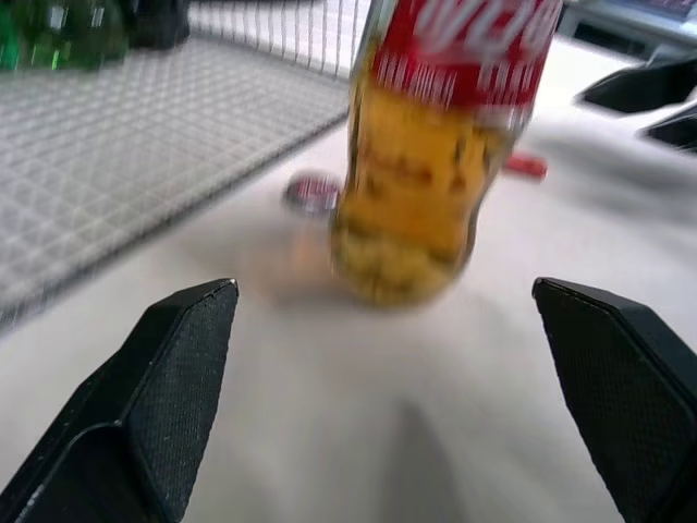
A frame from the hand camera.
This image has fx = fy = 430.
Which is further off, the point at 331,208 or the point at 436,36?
point at 331,208
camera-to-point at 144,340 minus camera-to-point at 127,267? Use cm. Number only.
-8.3
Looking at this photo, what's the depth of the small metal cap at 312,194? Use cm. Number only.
20.2
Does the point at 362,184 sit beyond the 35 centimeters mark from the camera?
No.
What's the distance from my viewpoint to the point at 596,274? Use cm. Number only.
19.1
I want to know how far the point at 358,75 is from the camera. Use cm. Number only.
13.3
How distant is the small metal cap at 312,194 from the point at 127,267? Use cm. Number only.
8.6
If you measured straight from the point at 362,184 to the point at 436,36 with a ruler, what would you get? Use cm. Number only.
5.1
